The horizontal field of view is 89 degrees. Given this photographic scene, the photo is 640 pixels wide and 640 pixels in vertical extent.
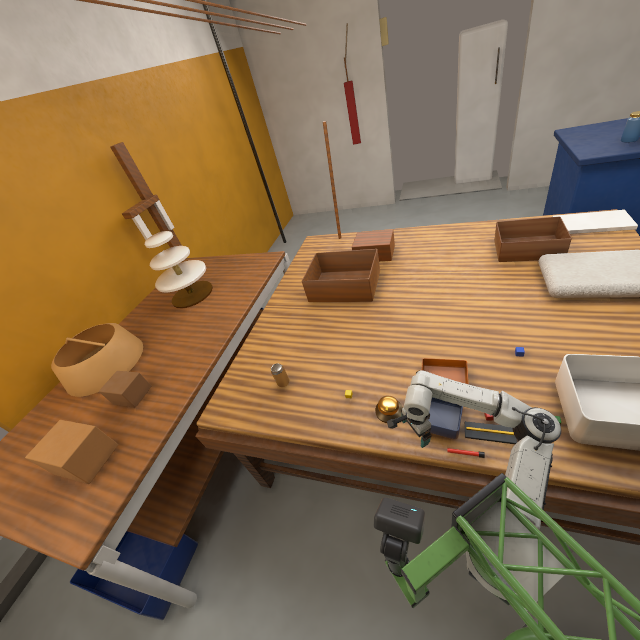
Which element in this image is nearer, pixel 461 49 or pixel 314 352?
pixel 314 352

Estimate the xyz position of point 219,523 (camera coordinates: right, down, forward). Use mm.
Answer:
(-658, 1332, 2120)

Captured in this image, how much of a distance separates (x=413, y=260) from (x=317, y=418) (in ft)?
4.47

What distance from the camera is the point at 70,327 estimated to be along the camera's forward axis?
91.26 inches

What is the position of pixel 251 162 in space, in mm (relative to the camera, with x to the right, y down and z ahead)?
(-946, -2175, 4472)

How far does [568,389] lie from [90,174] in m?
3.23

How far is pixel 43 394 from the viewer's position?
216.5 cm

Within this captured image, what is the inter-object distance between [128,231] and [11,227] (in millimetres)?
813

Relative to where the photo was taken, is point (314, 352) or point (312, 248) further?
point (312, 248)

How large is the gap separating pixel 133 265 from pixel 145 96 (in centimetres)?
152.1

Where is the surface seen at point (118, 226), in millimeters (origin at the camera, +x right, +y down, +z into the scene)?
(-1650, -766, 2652)

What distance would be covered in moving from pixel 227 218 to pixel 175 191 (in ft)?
2.73

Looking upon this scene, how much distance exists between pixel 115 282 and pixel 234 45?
11.553ft

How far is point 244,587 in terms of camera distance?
1829mm

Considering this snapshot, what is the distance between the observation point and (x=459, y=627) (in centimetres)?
151.7

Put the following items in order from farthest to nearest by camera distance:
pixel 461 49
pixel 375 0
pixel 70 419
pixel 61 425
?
pixel 461 49, pixel 375 0, pixel 70 419, pixel 61 425

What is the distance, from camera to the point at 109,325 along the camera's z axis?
2.25m

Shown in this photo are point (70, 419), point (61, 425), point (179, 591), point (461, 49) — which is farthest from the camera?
point (461, 49)

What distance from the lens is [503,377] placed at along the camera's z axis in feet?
4.78

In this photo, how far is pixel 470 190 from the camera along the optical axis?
4.80m

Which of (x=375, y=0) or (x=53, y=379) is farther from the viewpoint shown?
(x=375, y=0)

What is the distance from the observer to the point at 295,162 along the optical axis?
5.10 meters

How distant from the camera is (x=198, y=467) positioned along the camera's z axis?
2.01m
